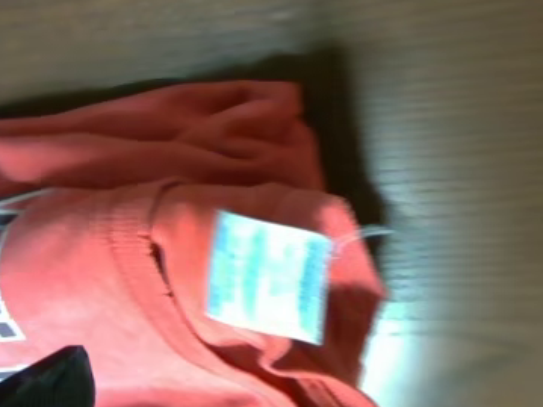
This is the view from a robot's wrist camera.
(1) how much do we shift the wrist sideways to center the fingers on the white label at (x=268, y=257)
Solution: left by 0.017 meters
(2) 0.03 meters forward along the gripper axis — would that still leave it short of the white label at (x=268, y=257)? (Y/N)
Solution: Y
